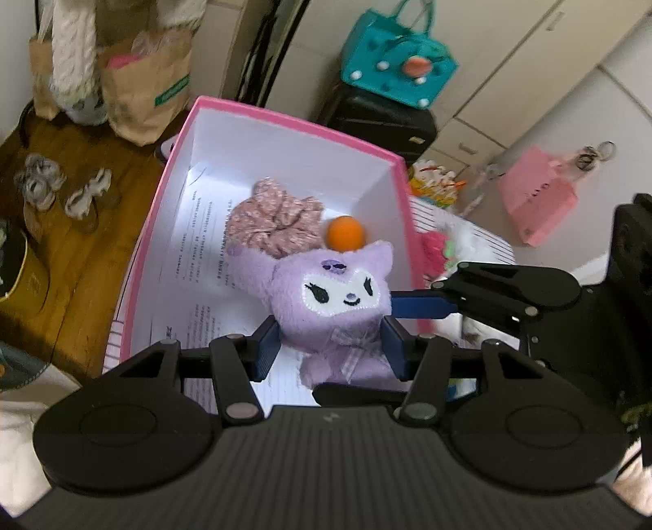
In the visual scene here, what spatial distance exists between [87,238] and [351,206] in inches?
36.72

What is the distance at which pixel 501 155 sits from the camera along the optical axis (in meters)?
1.19

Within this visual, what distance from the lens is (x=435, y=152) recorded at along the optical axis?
1230 millimetres

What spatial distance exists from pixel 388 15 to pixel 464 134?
61.1 cm

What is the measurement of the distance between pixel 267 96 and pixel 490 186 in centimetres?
100.1

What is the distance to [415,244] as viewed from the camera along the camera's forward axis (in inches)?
9.83

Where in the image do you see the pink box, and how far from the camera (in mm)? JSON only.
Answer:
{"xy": [285, 122], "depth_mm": 250}

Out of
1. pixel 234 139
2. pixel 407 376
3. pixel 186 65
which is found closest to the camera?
pixel 407 376

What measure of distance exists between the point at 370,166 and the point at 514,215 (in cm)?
94.7

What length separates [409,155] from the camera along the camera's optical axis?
3.119 feet

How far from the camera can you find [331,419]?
0.06m

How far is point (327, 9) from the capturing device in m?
0.69

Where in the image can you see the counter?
[489, 244]

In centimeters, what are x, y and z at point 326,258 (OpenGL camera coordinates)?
(-0.1, -0.4, -17.2)

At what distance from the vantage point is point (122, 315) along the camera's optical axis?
214 millimetres

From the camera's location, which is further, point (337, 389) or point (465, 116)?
point (465, 116)

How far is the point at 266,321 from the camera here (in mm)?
147

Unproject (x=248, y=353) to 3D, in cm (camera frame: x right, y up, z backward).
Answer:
(-3.1, -3.9, -11.1)

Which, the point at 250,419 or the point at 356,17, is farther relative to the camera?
the point at 356,17

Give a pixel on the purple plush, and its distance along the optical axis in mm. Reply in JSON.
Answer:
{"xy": [338, 294], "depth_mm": 156}
